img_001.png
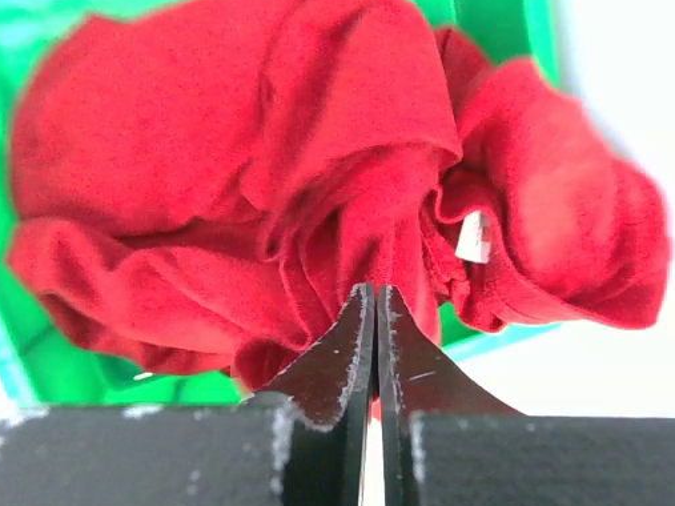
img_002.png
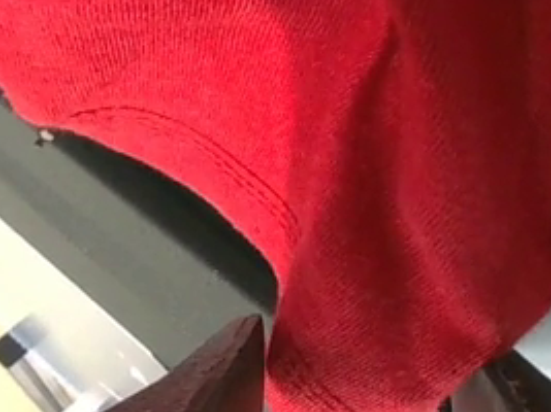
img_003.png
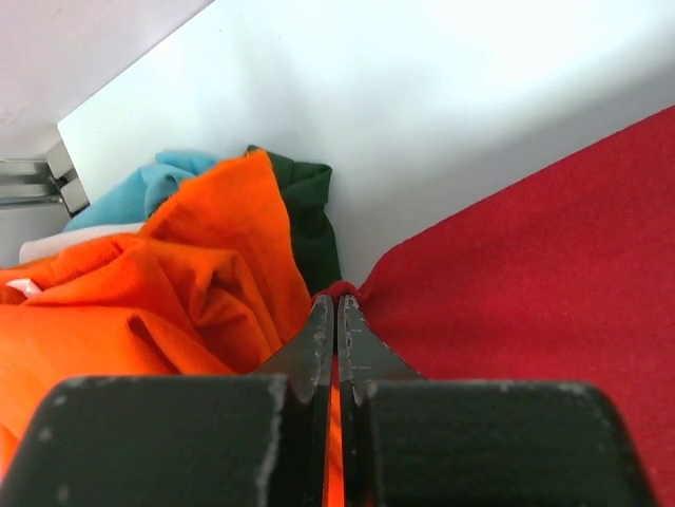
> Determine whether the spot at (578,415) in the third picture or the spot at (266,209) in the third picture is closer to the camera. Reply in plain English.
It looks like the spot at (578,415) in the third picture is nearer.
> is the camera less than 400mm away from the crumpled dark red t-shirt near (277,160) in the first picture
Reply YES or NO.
YES
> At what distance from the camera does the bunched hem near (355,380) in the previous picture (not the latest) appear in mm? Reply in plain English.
Close to 130mm.
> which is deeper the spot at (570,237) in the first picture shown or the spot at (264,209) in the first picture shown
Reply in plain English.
Probably the spot at (264,209) in the first picture shown.
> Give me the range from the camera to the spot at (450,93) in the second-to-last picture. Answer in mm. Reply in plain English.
The camera is 97mm from the spot at (450,93) in the second-to-last picture.
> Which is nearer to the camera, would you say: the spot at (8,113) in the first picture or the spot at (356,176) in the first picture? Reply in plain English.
That's the spot at (356,176) in the first picture.
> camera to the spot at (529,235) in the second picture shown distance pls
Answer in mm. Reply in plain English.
Estimated at 107mm.
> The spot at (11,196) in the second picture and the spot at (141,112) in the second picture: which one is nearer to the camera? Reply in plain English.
The spot at (141,112) in the second picture is the nearer one.
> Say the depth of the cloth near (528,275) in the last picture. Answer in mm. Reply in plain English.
Around 172mm.
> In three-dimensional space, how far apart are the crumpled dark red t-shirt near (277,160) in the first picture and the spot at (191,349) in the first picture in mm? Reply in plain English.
Around 98mm.
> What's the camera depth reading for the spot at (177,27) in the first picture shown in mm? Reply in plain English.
That's 233mm.
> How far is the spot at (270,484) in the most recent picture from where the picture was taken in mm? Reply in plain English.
Somewhere near 31mm.
